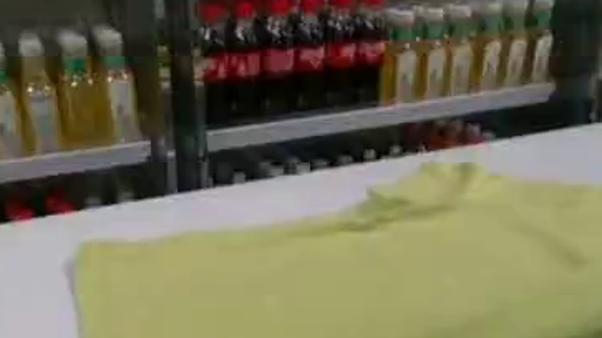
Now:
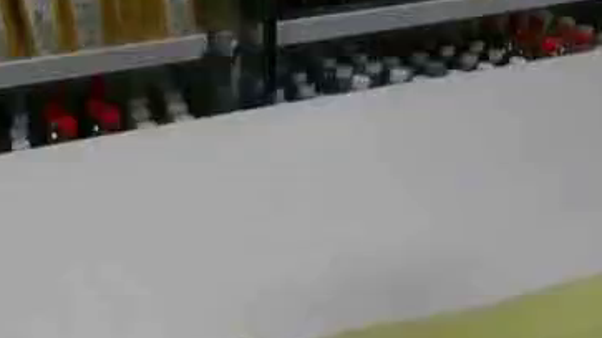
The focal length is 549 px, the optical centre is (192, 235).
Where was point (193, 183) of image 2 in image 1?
[91, 249]
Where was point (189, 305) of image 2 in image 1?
[65, 329]
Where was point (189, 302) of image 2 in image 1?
[66, 327]
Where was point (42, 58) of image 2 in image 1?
[5, 162]
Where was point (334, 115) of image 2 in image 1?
[214, 199]
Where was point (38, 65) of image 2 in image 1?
[2, 167]
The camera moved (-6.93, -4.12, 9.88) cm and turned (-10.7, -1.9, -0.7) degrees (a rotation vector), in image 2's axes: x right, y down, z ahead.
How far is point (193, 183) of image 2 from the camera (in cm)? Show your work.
In image 1: (91, 249)
Lens distortion: small
Without the rotation = (91, 249) rotated by (10.7, 1.9, 0.7) degrees = (109, 145)
Disparity in x = 109 - 193 = -84 px
Pixels from centre = 109 - 192 = -83 px
Depth = (focal length * move right - pixels from centre * move ahead) / disparity = (549 * (-6.93) - (-83) * 9.88) / (-84) = (-3804.57 - (-820.04)) / (-84) = -2984.53 / (-84) = 35.5 cm
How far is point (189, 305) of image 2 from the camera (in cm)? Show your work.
In image 1: (65, 329)
Lens distortion: small
Without the rotation = (65, 329) rotated by (10.7, 1.9, 0.7) degrees = (85, 224)
Disparity in x = 85 - 189 = -104 px
Pixels from centre = 85 - 192 = -107 px
Depth = (focal length * move right - pixels from centre * move ahead) / disparity = (549 * (-6.93) - (-107) * 9.88) / (-104) = (-3804.57 - (-1057.16)) / (-104) = -2747.41 / (-104) = 26.4 cm
